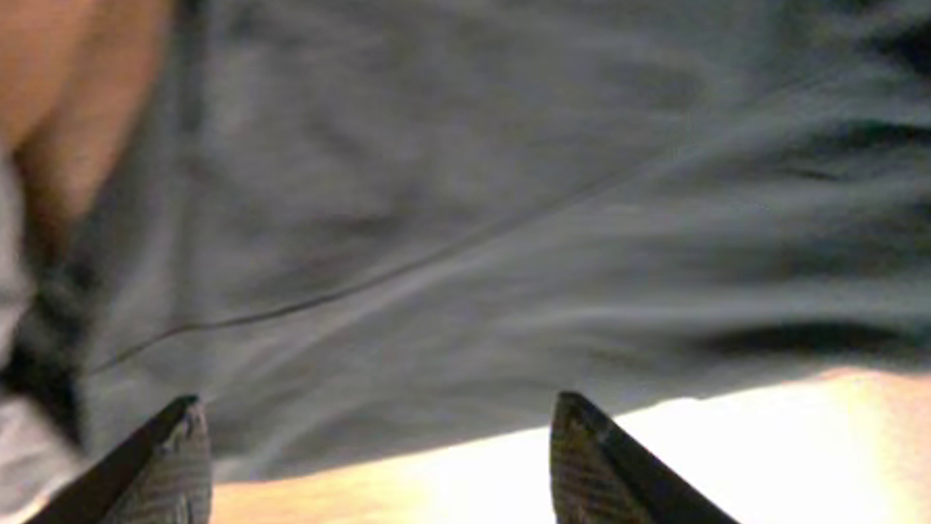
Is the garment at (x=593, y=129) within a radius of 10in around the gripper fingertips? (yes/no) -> Yes
